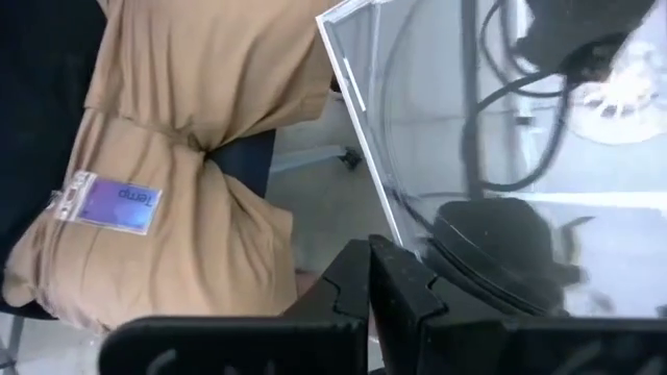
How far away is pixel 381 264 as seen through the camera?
0.278 feet

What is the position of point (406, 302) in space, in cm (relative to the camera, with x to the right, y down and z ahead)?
(1.4, 2.2, 6.6)

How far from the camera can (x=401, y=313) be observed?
0.229ft

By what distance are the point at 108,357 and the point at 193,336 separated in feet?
0.033

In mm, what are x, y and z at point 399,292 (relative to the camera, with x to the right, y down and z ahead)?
(13, 21, 71)

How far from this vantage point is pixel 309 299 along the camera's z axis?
64 mm

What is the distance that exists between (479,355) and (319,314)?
0.089 feet

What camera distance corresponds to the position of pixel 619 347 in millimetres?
36

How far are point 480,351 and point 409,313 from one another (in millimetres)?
25

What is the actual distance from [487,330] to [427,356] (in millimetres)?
21

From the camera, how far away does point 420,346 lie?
0.061 metres

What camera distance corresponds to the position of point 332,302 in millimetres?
64

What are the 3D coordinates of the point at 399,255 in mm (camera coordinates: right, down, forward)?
(17, 18, 91)

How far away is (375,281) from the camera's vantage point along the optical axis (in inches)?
3.54

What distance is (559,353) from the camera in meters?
0.036

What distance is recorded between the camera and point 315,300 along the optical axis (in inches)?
2.55

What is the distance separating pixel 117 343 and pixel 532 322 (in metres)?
0.045
